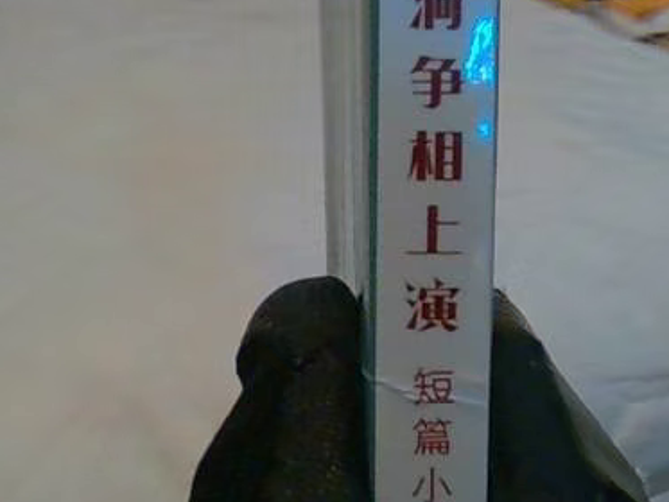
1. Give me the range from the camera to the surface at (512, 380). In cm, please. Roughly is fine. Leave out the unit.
7
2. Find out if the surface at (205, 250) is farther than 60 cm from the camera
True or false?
false
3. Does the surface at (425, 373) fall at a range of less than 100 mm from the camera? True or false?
true
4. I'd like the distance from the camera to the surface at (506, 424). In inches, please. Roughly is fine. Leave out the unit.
3
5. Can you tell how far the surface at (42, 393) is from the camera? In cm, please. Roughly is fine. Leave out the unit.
39
